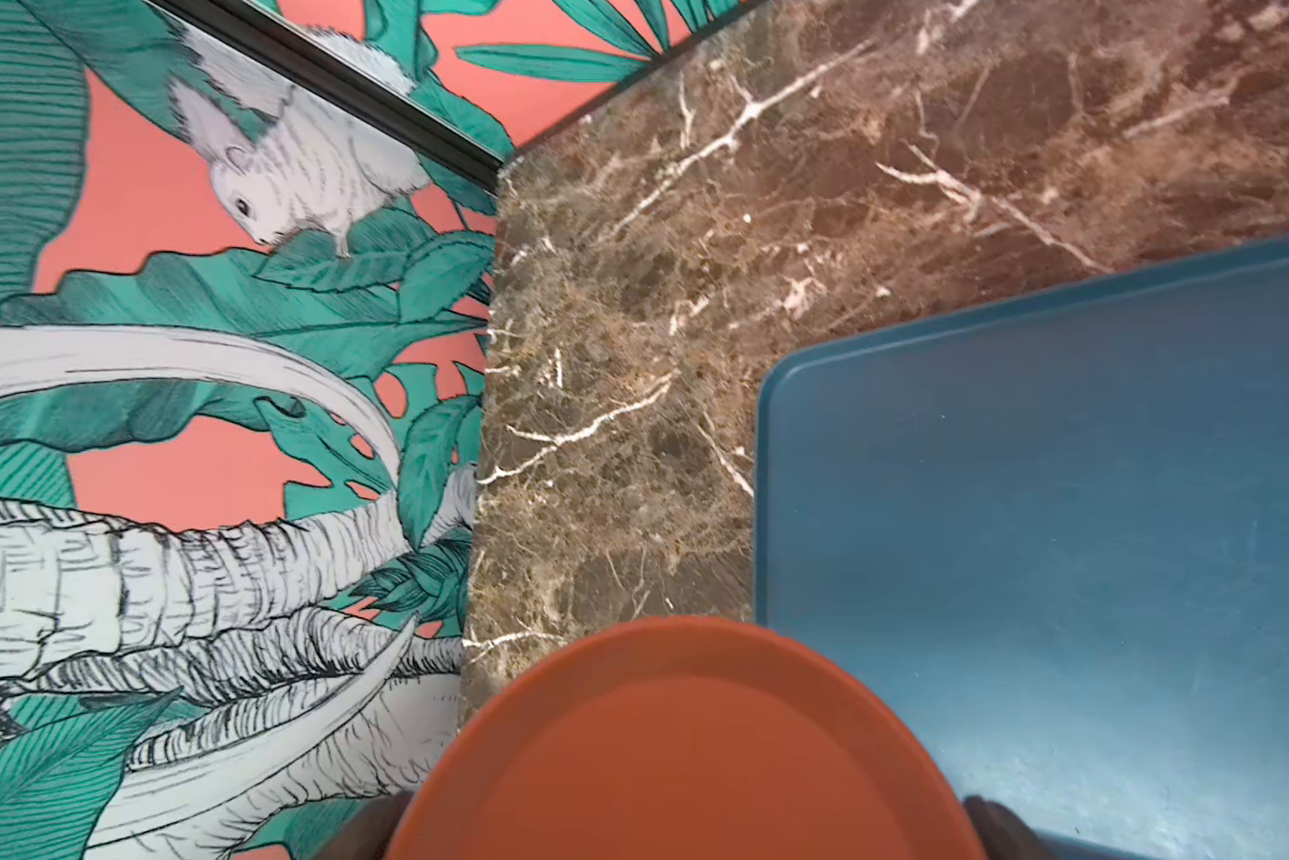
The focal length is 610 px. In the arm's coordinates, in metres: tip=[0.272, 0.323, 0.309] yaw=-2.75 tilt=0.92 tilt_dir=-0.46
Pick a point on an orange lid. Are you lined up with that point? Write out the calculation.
Orange lid: pixel (687, 824)
Going straight down, the gripper lands at: (685, 818)
Gap right in the picture ≈ 0.013 m
Gap up in the picture ≈ 0.006 m
Picture right, in the arm's axes = (cos(yaw), sin(yaw)) = (cos(-2.75), sin(-2.75)) = (-0.924, -0.382)
Picture up, in the arm's axes = (-sin(yaw), cos(yaw)) = (0.382, -0.924)
Move = gap right · picture right + gap up · picture up = 0.013 · (-0.924, -0.382) + 0.006 · (0.382, -0.924) = (-0.010, -0.011) m
Target = tip + move = (0.272, 0.323) + (-0.010, -0.011) = (0.262, 0.312) m
Distance to move = √((-0.010)² + (-0.011)²) = 0.015 m
Lined up (within 0.02 m)? 0.015 < 0.02, so yes
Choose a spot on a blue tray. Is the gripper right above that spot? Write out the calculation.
Blue tray: pixel (1159, 520)
Going straight down, the gripper lands at: (685, 818)
Gap right in the picture ≈ 0.049 m
Gap up in the picture ≈ 0.065 m
Picture right, in the arm's axes = (cos(yaw), sin(yaw)) = (cos(-2.75), sin(-2.75)) = (-0.924, -0.382)
Picture up, in the arm's axes = (-sin(yaw), cos(yaw)) = (0.382, -0.924)
Move = gap right · picture right + gap up · picture up = 0.049 · (-0.924, -0.382) + 0.065 · (0.382, -0.924) = (-0.020, -0.079) m
Target = tip + move = (0.272, 0.323) + (-0.020, -0.079) = (0.252, 0.244) m
Distance to move = √((-0.020)² + (-0.079)²) = 0.081 m
Lined up (within 0.02 m)? 0.081 ≥ 0.02, so no
